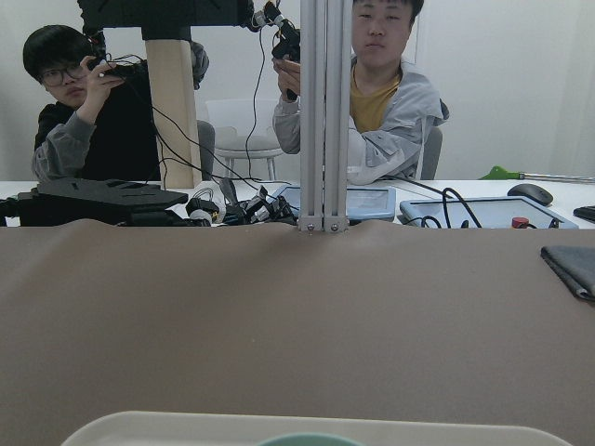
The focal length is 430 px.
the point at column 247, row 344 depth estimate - 366 mm
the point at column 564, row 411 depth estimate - 292 mm
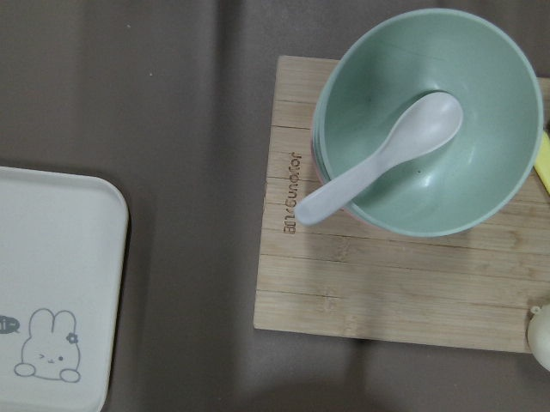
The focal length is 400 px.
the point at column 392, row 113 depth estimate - 292 mm
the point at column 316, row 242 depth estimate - 348 mm
